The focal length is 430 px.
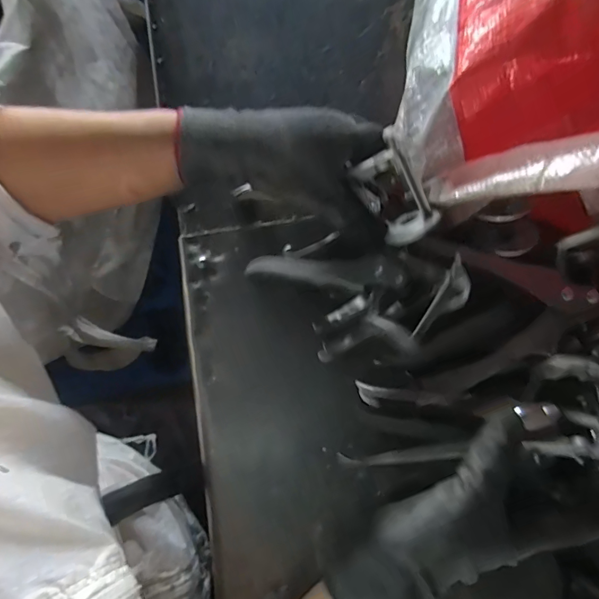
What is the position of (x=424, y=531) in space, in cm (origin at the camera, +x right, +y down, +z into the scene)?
(7.0, 13.0, 23.8)

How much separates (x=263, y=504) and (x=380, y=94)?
0.374 m

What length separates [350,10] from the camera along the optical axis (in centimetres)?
42.1

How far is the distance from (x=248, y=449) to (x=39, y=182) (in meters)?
0.235

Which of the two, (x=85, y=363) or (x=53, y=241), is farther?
(x=85, y=363)

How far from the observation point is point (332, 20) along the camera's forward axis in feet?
1.365

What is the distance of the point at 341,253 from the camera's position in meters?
0.312

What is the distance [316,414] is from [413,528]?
0.110m

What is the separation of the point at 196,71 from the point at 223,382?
11.65 inches

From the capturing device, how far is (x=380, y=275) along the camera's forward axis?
0.294 meters

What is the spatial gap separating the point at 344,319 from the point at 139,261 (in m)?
0.783

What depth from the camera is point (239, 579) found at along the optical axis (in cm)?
31.1

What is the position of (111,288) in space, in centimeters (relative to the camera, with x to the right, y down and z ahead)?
(-40.0, -2.2, 91.0)

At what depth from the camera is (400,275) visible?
0.290m

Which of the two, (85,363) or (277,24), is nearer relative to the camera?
(277,24)

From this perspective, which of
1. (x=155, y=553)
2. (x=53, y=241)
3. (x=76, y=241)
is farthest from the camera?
(x=76, y=241)

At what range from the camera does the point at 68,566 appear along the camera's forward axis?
17.6 cm

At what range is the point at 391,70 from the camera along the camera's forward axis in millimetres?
401

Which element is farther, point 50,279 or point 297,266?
point 50,279

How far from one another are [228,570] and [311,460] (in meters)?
0.100

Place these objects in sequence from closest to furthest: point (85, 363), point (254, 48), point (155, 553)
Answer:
point (155, 553)
point (254, 48)
point (85, 363)

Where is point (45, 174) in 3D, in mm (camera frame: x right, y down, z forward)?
(-144, -71, 243)

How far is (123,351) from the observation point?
3.282 ft
